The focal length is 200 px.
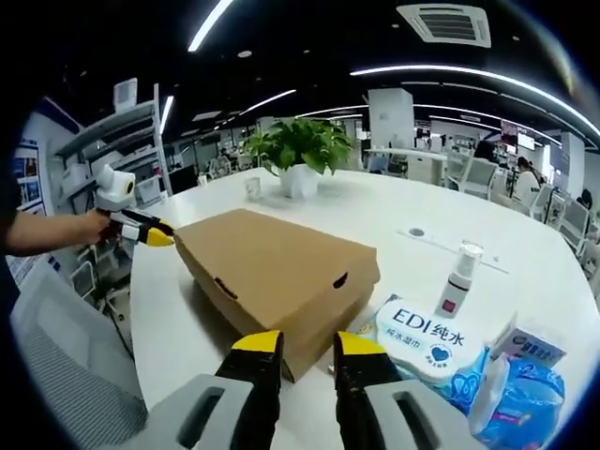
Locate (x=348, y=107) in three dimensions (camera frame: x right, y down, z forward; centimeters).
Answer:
(118.0, -405.5, 492.0)

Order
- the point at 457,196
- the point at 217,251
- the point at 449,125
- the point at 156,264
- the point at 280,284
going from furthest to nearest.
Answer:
the point at 449,125, the point at 457,196, the point at 156,264, the point at 217,251, the point at 280,284

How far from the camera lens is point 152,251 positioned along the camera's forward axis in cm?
46.5

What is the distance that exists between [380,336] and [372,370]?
9.1cm

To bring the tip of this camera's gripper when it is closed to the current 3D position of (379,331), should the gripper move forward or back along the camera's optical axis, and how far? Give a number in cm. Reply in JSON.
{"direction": "forward", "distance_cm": 2.4}

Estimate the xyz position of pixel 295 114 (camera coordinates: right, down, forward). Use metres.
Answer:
(-0.423, -3.993, 5.330)

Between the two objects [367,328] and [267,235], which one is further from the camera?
[267,235]

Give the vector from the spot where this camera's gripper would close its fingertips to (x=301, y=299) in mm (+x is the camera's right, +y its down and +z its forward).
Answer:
(-17, -15, 7)

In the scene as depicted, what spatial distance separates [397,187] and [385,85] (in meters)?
5.251

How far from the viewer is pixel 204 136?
5161 mm

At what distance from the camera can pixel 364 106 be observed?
475.3cm

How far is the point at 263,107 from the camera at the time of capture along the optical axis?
17.200 feet

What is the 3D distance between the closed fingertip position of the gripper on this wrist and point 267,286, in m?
0.052

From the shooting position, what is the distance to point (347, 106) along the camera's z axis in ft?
16.059

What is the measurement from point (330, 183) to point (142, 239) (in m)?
0.808

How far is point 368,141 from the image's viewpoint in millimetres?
4794

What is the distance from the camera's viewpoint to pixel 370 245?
39.6 cm

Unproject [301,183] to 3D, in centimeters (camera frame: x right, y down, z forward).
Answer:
(-2.8, -20.9, 69.3)

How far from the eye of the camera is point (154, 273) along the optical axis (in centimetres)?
36.4

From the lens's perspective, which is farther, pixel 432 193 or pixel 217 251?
pixel 432 193

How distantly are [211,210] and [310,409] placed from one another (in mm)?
758

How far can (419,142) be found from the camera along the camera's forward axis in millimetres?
4127

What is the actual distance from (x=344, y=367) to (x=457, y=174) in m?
2.513

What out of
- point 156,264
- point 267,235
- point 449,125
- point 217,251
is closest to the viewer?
point 217,251

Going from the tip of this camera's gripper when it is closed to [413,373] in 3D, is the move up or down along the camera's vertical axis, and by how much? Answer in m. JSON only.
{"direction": "down", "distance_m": 0.046}

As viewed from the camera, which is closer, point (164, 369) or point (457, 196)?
point (164, 369)

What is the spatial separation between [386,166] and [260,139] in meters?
3.907
